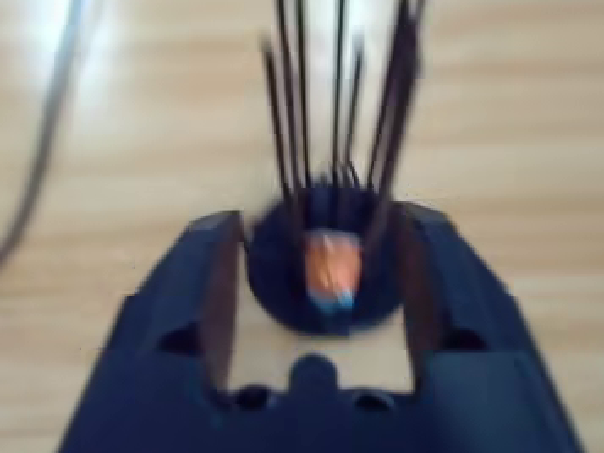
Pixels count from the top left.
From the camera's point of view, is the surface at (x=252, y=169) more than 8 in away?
yes

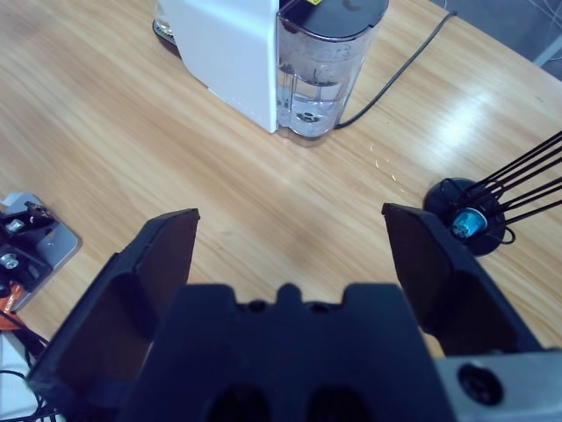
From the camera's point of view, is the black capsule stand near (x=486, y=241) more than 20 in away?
no

